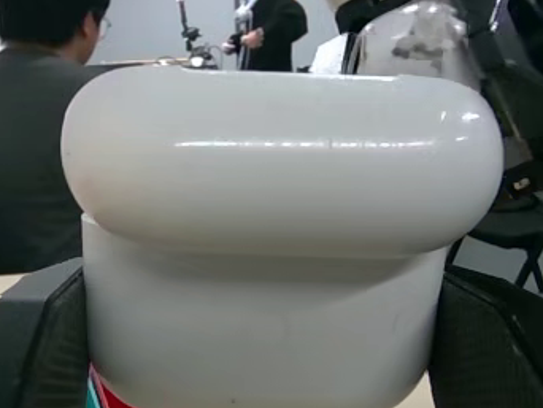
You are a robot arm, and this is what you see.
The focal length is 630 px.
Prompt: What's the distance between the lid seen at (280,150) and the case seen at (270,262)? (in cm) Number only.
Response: 1.6

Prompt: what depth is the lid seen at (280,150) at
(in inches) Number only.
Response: 3.0

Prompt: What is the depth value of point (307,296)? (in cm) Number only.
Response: 8.5

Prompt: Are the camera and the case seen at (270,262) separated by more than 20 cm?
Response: No.

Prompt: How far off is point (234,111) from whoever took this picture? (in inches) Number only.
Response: 3.0

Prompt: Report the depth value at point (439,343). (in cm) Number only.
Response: 9.3

